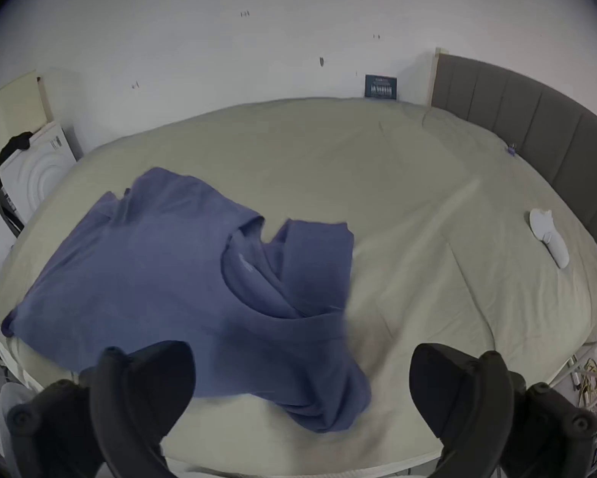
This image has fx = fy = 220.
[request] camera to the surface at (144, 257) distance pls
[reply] 21.8 centimeters
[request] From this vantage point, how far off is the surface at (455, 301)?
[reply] 19.2 centimeters
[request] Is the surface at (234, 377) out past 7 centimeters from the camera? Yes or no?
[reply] yes
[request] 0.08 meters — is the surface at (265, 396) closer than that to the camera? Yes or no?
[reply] no
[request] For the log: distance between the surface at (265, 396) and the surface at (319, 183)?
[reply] 30.4 centimeters
